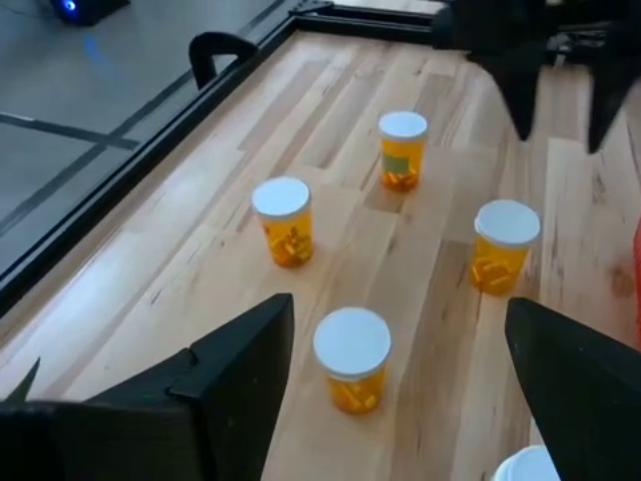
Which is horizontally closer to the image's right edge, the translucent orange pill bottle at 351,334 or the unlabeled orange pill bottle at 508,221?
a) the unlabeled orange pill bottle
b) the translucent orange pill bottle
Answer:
a) the unlabeled orange pill bottle
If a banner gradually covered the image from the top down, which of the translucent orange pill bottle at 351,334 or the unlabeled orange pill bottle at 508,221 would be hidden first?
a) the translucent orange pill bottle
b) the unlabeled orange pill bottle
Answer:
b) the unlabeled orange pill bottle
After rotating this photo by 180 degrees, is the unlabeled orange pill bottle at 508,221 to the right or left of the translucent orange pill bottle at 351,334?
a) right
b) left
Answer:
b) left
